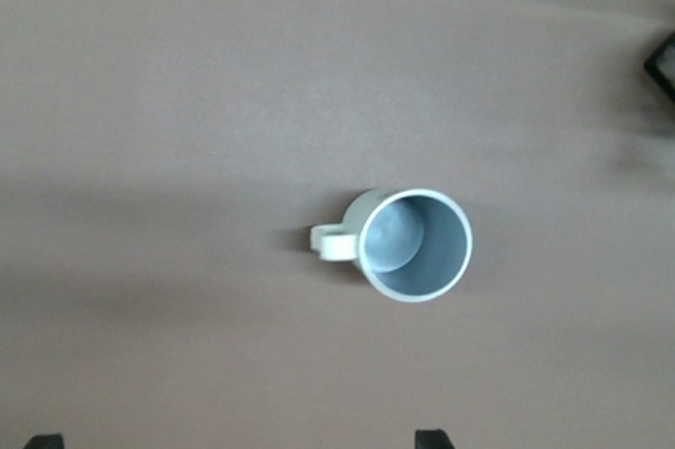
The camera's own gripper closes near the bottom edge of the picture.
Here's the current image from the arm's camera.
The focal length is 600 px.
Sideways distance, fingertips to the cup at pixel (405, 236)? Right by 12cm.
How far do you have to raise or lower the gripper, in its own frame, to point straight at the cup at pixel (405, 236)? Up by 1cm.
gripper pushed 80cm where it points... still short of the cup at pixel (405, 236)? No.
